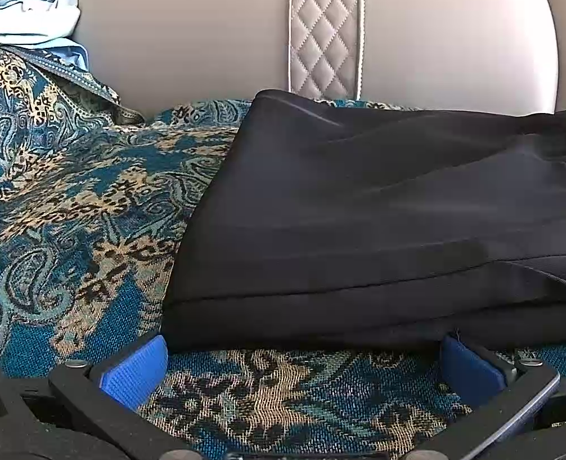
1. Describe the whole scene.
A smooth piece of black fabric, folded flat, lies on a blue and tan paisley cover. Behind it is a pale padded backrest with a diamond-quilted strip, and some light blue cloth sits in the upper left corner. My two gripper fingers with blue pads reach in from the bottom, open and holding nothing.
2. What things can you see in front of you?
I can see folded black fabric, a blue and tan paisley cover, a padded pale backrest, some light blue cloth and my gripper's blue-padded fingers.
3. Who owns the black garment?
I can't tell from the photo.
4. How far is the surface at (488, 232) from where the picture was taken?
16.2 centimeters
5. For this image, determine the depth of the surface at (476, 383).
10.3 centimeters
